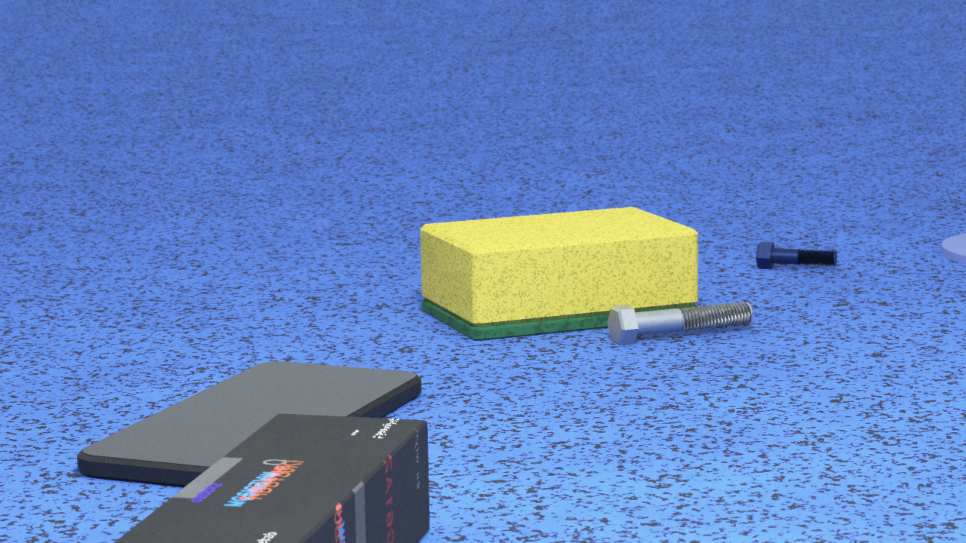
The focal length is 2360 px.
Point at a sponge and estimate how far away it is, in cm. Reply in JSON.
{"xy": [555, 271], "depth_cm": 102.6}
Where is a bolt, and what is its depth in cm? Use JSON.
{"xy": [792, 256], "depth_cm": 116.0}
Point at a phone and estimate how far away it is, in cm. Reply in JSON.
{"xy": [236, 415], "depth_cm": 87.0}
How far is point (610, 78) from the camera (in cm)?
198.6
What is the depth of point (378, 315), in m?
1.07
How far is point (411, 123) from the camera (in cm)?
172.4
